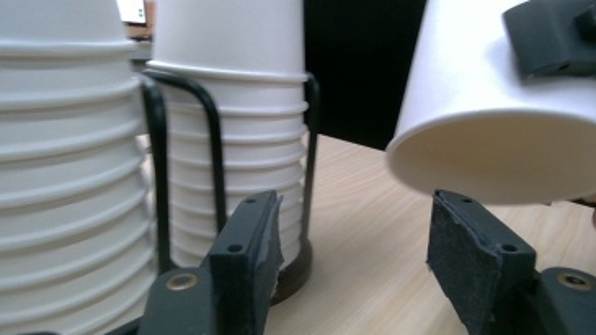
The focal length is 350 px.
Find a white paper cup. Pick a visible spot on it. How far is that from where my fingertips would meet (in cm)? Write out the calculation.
Where the fingertips would meet: at (352, 216), depth ≈ 11.2 cm
White paper cup: at (234, 35), depth ≈ 16.4 cm
Ahead = object depth - fingertip depth = 16.4 - 11.2 = 5.2 cm
Right of the fingertips ≈ -5.0 cm
Down from the fingertips ≈ -8.1 cm
Total distance = √(ahead² + right² + down²) = √(5.2² + (-5.0)² + (-8.1)²) = 10.8 cm
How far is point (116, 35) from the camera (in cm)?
12.6
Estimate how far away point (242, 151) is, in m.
0.18
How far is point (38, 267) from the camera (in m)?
0.12
